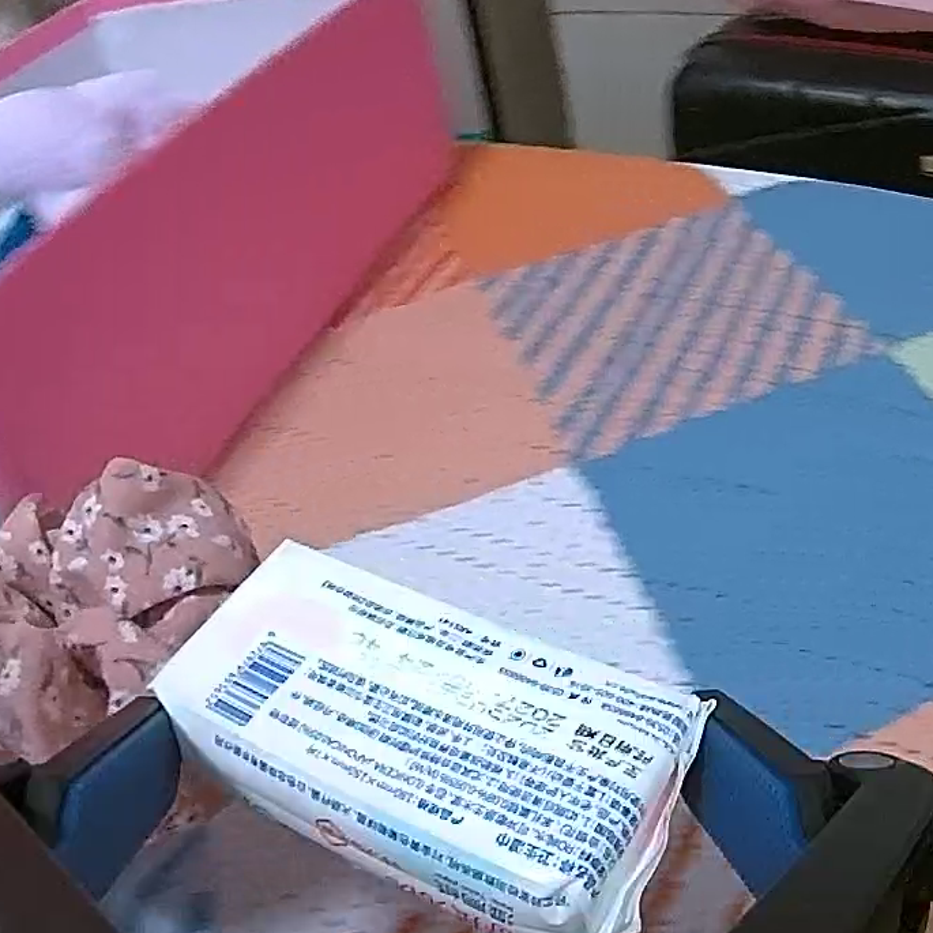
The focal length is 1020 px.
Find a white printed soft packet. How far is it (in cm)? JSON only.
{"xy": [496, 772], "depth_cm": 12.6}
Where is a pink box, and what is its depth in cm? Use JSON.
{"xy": [140, 330], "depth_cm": 30.0}
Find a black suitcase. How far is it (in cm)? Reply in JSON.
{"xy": [928, 115], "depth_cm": 75.3}
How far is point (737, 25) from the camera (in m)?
0.92
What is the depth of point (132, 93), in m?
0.41
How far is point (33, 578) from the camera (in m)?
0.19
